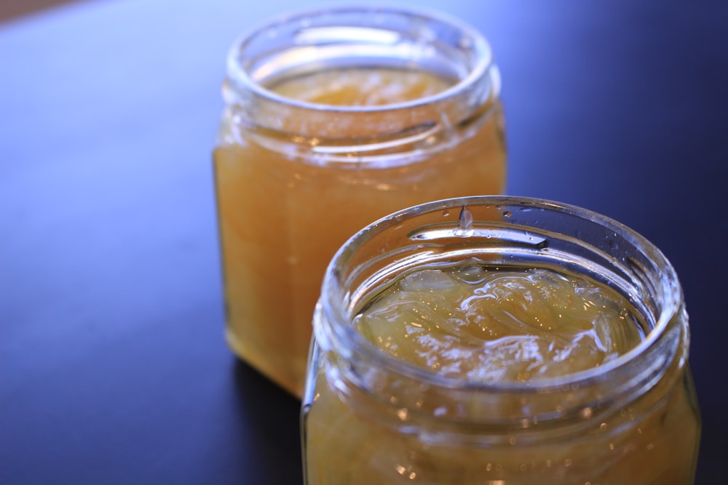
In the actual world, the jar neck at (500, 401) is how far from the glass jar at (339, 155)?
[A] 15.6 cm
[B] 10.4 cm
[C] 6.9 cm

[B]

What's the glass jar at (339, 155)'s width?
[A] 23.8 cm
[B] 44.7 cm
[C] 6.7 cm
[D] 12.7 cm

[C]

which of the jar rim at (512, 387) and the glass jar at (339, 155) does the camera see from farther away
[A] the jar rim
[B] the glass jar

[B]

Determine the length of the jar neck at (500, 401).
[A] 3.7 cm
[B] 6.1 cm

[B]

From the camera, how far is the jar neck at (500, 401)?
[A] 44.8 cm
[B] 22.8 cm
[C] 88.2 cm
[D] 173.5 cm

[B]

